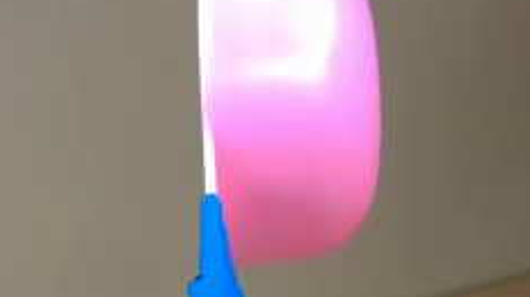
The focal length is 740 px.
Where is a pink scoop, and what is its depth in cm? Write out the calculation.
Position in the image: (288, 53)
Edge pixels: (202, 95), (378, 95)
Size in pixels = 378 - 202 = 176 px
True size ~ 3.1 cm
Depth = focal length * true size / size in pixels = 740 * 3.1 / 176 = 13.0 cm
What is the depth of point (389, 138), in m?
0.547
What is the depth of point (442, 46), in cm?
51.1
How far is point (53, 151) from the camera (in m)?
0.526
